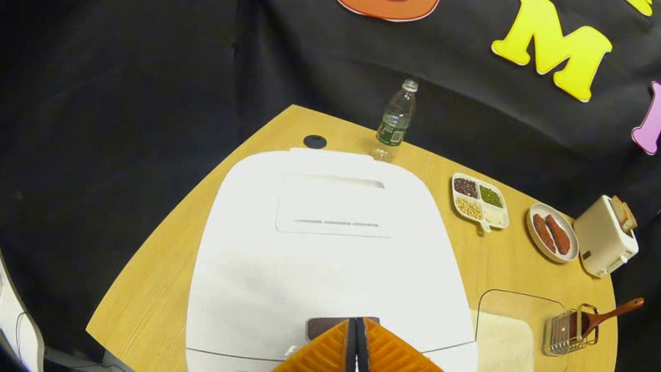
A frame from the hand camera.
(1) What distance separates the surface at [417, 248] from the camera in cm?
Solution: Approx. 19.2 centimeters.
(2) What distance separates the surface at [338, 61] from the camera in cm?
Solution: Approx. 62.0 centimeters.
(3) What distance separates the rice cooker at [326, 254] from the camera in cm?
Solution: Approx. 18.0 centimeters.
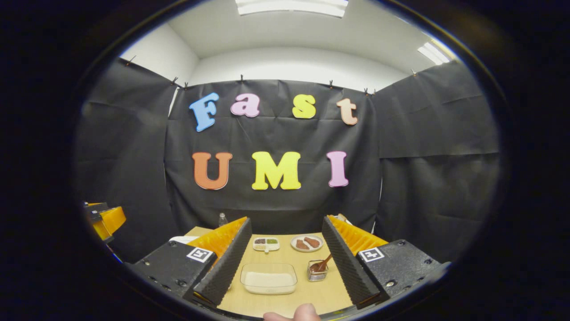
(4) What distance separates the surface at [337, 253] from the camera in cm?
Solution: Approx. 8.5 centimeters.
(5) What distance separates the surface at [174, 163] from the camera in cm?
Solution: Approx. 81.2 centimeters.
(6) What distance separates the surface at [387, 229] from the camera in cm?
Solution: Approx. 87.9 centimeters.
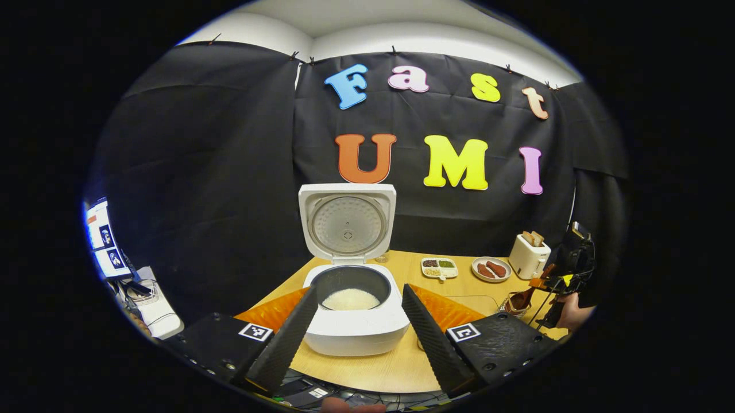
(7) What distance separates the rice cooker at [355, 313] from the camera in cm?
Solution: Approx. 26.6 centimeters.
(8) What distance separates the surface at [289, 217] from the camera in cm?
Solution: Approx. 91.6 centimeters.
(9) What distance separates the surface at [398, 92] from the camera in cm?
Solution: Approx. 75.1 centimeters.
